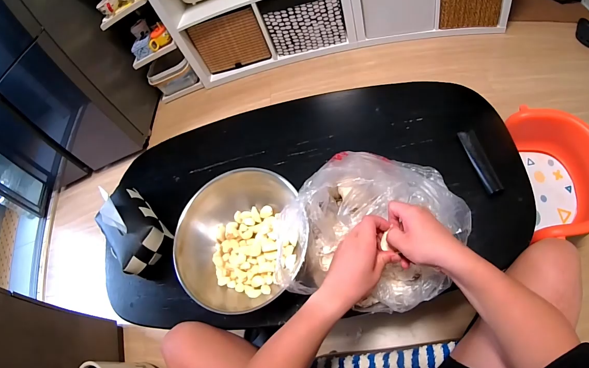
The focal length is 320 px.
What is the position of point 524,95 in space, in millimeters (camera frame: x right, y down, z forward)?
(906, -389, 1006)

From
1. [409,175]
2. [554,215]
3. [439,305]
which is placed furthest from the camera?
[439,305]

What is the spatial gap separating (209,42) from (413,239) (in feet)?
4.383

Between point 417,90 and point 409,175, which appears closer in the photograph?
point 409,175

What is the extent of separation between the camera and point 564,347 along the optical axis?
0.228 meters

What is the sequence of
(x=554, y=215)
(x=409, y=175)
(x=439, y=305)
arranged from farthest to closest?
1. (x=439, y=305)
2. (x=554, y=215)
3. (x=409, y=175)

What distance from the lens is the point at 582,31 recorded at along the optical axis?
1.080 metres

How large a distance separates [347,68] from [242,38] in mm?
498

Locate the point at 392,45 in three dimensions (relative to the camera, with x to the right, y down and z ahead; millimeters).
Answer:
(421, -638, 1300)

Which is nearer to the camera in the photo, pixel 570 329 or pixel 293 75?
pixel 570 329

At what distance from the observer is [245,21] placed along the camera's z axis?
124.5 cm

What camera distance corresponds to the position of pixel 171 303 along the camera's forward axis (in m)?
0.589

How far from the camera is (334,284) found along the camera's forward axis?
39.6 centimetres

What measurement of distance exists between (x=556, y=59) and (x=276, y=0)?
4.359ft

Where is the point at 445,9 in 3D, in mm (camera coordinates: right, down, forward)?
(636, -811, 1156)

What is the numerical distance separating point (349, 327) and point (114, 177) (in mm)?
1261

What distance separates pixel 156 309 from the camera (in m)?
0.588

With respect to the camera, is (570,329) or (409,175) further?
(409,175)

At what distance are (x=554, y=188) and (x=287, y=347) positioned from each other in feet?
2.585

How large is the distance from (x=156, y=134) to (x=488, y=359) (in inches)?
62.12

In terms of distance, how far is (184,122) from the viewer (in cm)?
144.2

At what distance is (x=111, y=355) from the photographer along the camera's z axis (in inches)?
36.58

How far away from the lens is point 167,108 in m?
1.579
